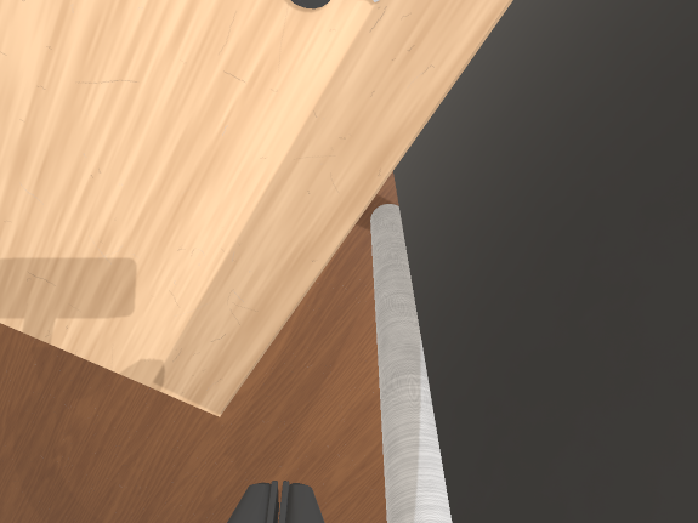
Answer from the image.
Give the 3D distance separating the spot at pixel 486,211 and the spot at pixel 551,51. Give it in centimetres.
Around 25.9 cm.
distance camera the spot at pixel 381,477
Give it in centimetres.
Around 182.5 cm.
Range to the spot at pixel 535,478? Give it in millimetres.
Around 407 mm.
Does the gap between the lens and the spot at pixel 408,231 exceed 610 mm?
Yes.
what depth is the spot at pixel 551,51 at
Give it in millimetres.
Around 761 mm.
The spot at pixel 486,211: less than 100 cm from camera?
Yes.
